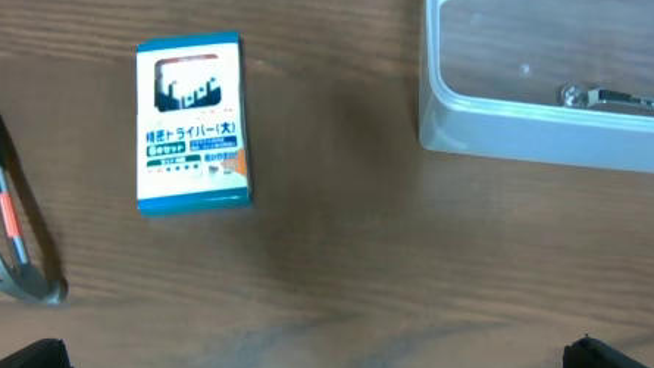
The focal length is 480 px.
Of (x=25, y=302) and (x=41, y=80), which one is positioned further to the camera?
(x=41, y=80)

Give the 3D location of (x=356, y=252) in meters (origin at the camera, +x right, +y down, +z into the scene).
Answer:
(0.021, 0.048, 0.336)

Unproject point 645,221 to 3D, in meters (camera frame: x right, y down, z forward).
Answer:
(0.235, 0.028, 0.346)

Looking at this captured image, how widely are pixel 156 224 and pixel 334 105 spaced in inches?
6.28

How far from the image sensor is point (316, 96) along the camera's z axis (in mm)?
376

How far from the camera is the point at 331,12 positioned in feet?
1.321

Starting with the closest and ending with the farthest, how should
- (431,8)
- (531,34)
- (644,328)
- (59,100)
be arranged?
1. (431,8)
2. (644,328)
3. (59,100)
4. (531,34)

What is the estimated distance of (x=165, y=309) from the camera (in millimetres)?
322

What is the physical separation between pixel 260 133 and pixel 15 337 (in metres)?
0.217

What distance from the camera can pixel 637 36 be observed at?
15.68 inches

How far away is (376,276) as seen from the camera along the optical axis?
0.331 metres

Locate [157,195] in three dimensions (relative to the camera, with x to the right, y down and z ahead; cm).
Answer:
(-11.6, 0.8, 32.7)

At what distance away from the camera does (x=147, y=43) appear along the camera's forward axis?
366 mm

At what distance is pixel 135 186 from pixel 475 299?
0.256m

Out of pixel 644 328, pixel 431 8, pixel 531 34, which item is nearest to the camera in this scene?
pixel 431 8

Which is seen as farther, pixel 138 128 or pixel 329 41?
pixel 329 41

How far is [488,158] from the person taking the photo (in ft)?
1.180

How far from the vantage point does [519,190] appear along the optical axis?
0.352m

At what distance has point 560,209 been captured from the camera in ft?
1.142

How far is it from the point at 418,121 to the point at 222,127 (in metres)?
0.148

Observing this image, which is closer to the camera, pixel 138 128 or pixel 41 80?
pixel 138 128

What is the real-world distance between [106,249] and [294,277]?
0.134m

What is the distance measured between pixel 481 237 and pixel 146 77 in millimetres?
273
